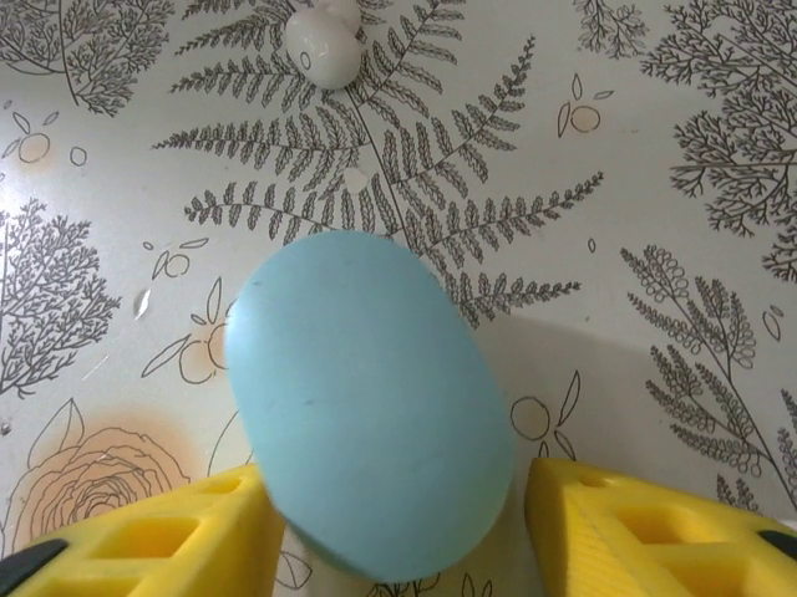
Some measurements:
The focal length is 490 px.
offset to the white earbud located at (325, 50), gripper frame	left: 1 inch, up: 3 inches, forward: 2 inches
